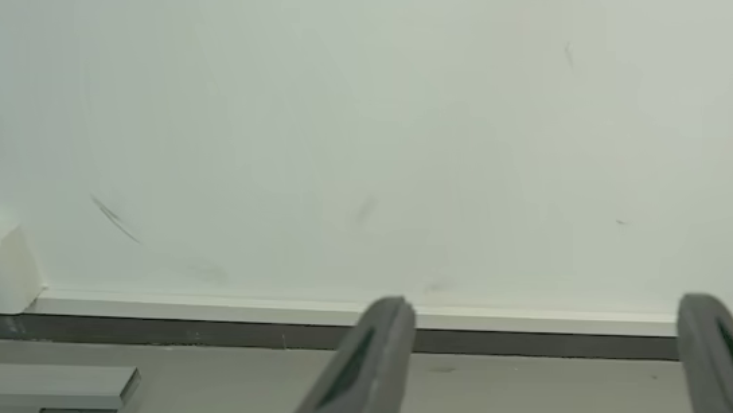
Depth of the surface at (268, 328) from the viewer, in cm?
83 centimetres
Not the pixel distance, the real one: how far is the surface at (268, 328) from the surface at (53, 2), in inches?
16 inches
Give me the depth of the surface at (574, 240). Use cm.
71 centimetres
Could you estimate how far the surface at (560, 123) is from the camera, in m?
0.65 metres
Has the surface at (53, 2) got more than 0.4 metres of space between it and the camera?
yes
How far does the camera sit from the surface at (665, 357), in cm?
76 centimetres
